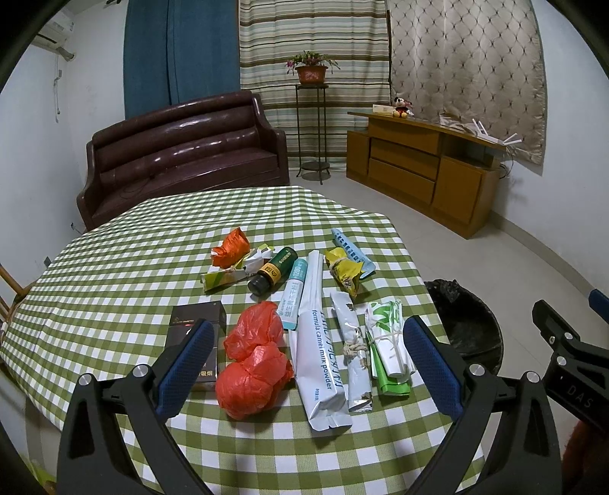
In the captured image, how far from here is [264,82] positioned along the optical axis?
192.9 cm

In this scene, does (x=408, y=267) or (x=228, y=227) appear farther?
(x=228, y=227)

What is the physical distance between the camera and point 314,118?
1.99m

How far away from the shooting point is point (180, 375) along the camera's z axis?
0.07 meters

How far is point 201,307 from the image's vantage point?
208mm

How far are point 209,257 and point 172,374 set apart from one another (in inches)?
10.44

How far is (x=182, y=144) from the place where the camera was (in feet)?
5.86

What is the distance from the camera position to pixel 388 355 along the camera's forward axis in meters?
0.16

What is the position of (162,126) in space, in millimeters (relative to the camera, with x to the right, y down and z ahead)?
(-1371, -1218, 1632)

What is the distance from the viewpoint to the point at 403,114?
151.4cm

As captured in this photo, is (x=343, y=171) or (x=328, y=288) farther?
(x=343, y=171)

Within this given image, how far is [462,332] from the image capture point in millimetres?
364

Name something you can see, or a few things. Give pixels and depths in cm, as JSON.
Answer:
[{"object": "green-white wrapper", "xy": [388, 343], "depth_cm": 17.0}, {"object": "green checked table", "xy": [114, 274], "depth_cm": 28.3}, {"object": "red plastic bag", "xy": [253, 362], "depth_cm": 14.4}, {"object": "yellow wrapper", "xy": [344, 269], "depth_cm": 24.9}, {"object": "long white milk-powder sachet", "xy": [319, 343], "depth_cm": 17.0}, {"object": "brown sofa", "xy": [182, 149], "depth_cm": 175.7}]

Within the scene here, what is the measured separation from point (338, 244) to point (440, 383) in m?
0.24

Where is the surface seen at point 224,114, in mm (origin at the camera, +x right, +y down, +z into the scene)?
(-829, -1407, 1900)

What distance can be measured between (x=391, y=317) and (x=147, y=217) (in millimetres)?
567

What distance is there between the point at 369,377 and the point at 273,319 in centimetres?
9.1

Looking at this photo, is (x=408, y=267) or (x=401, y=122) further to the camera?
(x=401, y=122)
